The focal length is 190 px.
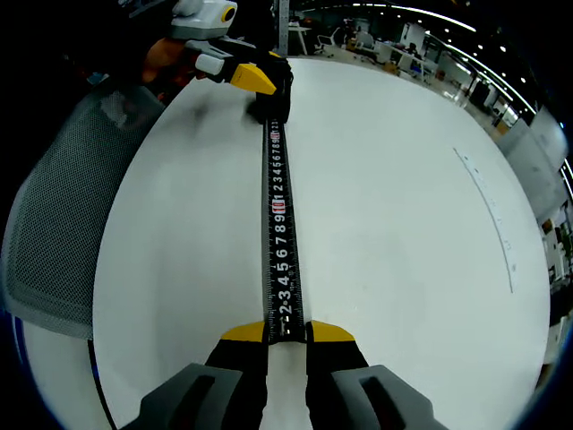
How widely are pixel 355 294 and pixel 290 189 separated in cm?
10.3

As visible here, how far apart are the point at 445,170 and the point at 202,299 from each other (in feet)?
1.144

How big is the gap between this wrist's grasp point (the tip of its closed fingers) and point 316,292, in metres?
0.024

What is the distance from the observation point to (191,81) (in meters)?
0.338

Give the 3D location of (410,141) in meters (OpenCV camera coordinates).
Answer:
(0.188, -0.134, 0.226)

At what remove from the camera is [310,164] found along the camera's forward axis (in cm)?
18.9

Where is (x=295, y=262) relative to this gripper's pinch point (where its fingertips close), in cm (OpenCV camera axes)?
(0.1, -3.9, 0.0)

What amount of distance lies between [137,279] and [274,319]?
0.134 meters

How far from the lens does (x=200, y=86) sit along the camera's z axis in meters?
0.308

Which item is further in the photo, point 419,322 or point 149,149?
point 149,149

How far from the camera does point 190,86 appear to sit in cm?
31.8

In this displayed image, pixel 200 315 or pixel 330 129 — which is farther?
pixel 330 129

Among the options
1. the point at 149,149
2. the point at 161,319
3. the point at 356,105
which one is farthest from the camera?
the point at 356,105

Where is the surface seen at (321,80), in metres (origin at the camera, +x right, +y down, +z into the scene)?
(0.071, -0.316, 0.309)

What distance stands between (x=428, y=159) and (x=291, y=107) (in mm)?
220

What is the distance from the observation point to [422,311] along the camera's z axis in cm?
12.7

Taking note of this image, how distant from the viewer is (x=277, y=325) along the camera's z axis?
0.105m

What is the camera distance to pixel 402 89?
1.171 ft

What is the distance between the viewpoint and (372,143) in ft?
0.696

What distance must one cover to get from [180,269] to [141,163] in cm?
18.0

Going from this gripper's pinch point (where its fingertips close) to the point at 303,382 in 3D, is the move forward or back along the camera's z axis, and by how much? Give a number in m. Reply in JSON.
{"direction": "back", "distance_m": 0.021}

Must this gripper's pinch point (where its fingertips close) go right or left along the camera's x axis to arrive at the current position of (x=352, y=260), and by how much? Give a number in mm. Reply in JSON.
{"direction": "right", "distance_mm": 48}

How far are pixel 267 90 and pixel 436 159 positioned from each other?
0.264 m

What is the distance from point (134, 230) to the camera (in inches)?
5.95

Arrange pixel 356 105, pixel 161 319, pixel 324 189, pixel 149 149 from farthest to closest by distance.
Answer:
pixel 356 105
pixel 149 149
pixel 324 189
pixel 161 319

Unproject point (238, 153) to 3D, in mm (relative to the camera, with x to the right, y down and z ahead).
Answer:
(-56, -84, 195)
